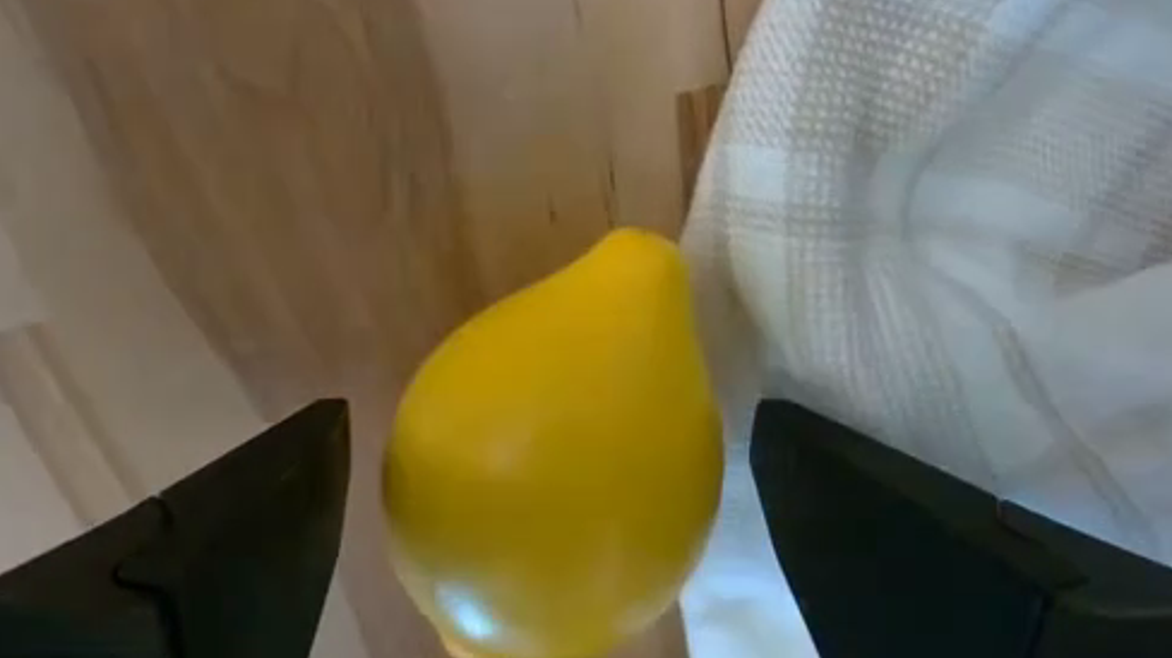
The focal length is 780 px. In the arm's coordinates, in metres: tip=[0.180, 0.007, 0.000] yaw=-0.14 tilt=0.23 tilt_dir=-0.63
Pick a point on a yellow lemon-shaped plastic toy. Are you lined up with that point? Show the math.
Yellow lemon-shaped plastic toy: at (553, 455)
Spot straight below the gripper: (569, 439)
Gap right in the picture ≈ -0.006 m
Gap up in the picture ≈ 0.009 m, after correcting for the viewing angle (in raw pixels, the point is below the landing spot)
Picture right, in the arm's axes = (cos(yaw), sin(yaw)) = (cos(-0.14), sin(-0.14)) = (0.990, -0.140)
Picture up, in the arm's axes = (-sin(yaw), cos(yaw)) = (0.140, 0.990)
Move = gap right · picture right + gap up · picture up = -0.006 · (0.990, -0.140) + 0.009 · (0.140, 0.990) = (-0.005, 0.010) m
New position = tip + move = (0.180, 0.007) + (-0.005, 0.010) = (0.175, 0.017) m
Distance to move = √((-0.005)² + 0.010²) = 0.011 m
Lined up (within 0.02 m)? 0.011 < 0.02, so yes
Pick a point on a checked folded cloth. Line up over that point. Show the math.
Checked folded cloth: at (997, 205)
Spot straight below the gripper: (569, 439)
Gap right in the picture ≈ 0.061 m
Gap up in the picture ≈ 0.030 m
Picture right, in the arm's axes = (cos(yaw), sin(yaw)) = (cos(-0.14), sin(-0.14)) = (0.990, -0.140)
Picture up, in the arm's axes = (-sin(yaw), cos(yaw)) = (0.140, 0.990)
Move = gap right · picture right + gap up · picture up = 0.061 · (0.990, -0.140) + 0.030 · (0.140, 0.990) = (0.065, 0.021) m
New position = tip + move = (0.180, 0.007) + (0.065, 0.021) = (0.245, 0.028) m
Distance to move = √(0.065² + 0.021²) = 0.068 m
Lined up already (within 0.02 m)? 0.068 ≥ 0.02, so no
